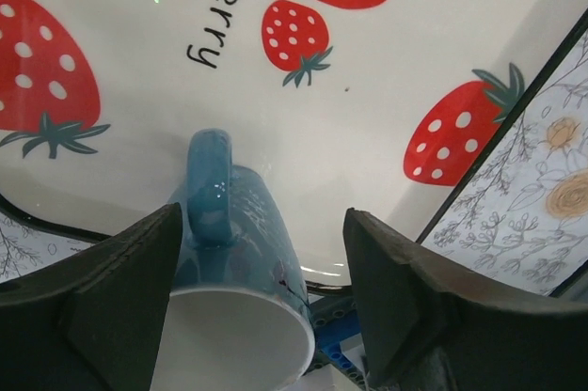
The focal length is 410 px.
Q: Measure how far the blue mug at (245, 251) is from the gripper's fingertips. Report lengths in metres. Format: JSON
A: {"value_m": 0.016}
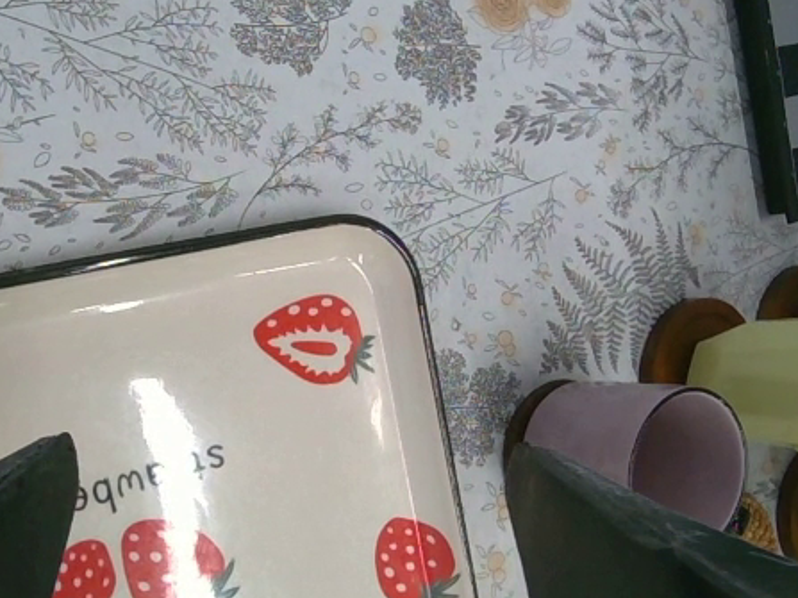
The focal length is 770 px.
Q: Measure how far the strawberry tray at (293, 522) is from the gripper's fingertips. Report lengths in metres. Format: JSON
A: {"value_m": 0.253}
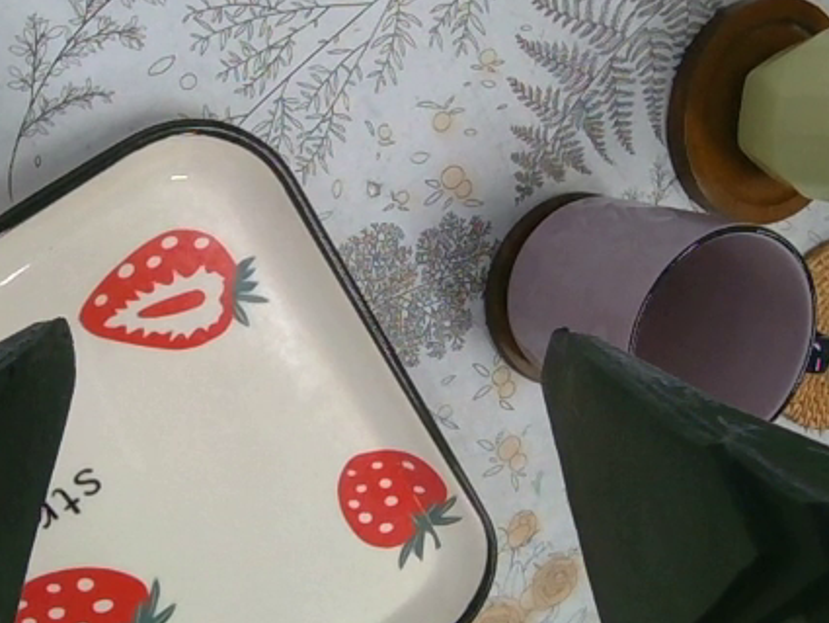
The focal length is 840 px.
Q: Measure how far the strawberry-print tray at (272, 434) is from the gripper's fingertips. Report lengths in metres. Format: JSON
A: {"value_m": 0.204}
